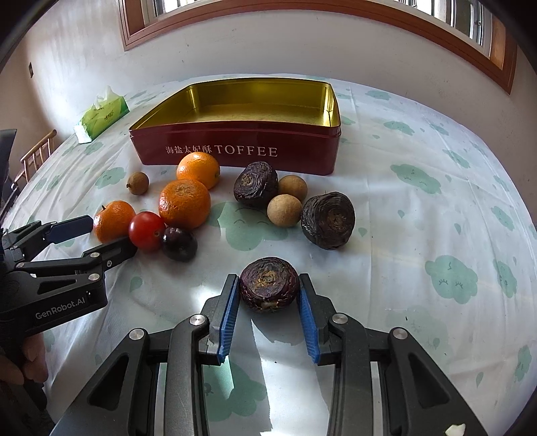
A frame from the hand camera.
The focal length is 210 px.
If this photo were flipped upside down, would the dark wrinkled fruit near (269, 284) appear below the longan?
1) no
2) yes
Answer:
1
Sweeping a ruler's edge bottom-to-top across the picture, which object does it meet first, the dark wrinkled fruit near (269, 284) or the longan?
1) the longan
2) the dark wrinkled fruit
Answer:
2
